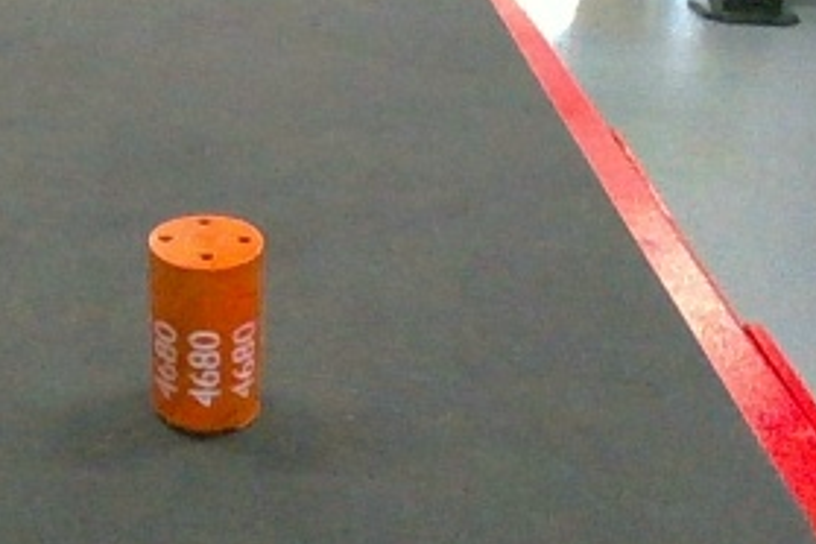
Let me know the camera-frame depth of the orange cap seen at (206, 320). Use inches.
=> Roughly 17.7 inches from the viewpoint.
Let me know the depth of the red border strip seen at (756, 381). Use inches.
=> Roughly 20.8 inches from the viewpoint.
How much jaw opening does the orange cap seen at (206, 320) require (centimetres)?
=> It measures about 4.3 centimetres.
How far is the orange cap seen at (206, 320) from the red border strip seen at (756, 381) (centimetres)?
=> About 25.9 centimetres apart.
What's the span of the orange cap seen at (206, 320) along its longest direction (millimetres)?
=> 88 millimetres, roughly.
